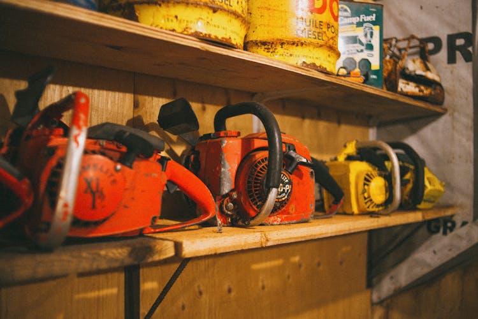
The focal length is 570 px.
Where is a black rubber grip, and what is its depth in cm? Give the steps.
Pixel: (269, 132)
Edge pixels: (236, 103), (280, 184)
Size in pixels = √((280 - 236)² + (184 - 103)²) = 92 px
Physical size ≈ 16.5 cm
Distance = focal length × physical size / size in pixels = 570 × 16.5 / 92 = 102.2 cm
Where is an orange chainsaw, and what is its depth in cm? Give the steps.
Pixel: (251, 167)
Edge pixels: (160, 110), (330, 214)
Size in pixels = √((330 - 160)² + (214 - 110)²) = 199 px
Physical size ≈ 38.2 cm
Distance = focal length × physical size / size in pixels = 570 × 38.2 / 199 = 109.4 cm
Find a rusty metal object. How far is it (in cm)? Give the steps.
Pixel: (411, 70)
Edge pixels: (387, 38), (440, 104)
Size in pixels = √((440 - 387)² + (104 - 38)²) = 85 px
Physical size ≈ 23.4 cm
Distance = focal length × physical size / size in pixels = 570 × 23.4 / 85 = 156.9 cm
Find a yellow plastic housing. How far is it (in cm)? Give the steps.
Pixel: (357, 187)
Edge pixels: (326, 164), (383, 205)
Size in pixels = √((383 - 326)² + (205 - 164)²) = 70 px
Physical size ≈ 17.1 cm
Distance = focal length × physical size / size in pixels = 570 × 17.1 / 70 = 139.2 cm
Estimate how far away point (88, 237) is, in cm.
86.6
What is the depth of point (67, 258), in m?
0.815
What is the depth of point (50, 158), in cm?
83.1
